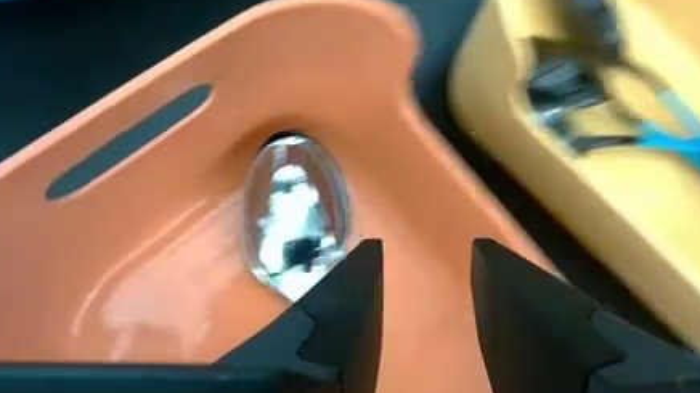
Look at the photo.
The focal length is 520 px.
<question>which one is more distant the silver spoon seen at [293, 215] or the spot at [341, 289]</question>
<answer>silver spoon seen at [293, 215]</answer>
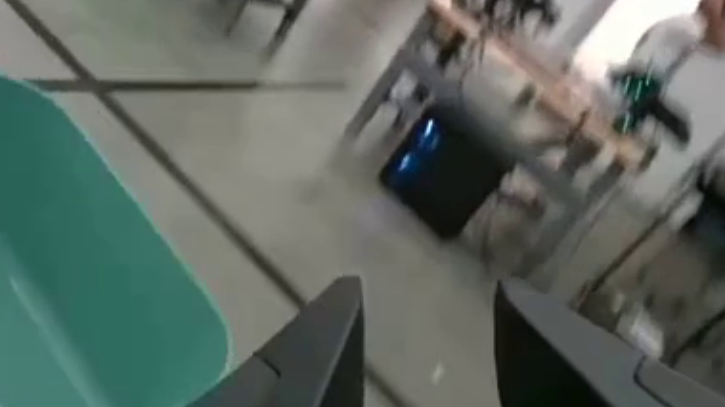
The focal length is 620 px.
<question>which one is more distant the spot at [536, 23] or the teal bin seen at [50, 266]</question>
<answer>spot at [536, 23]</answer>
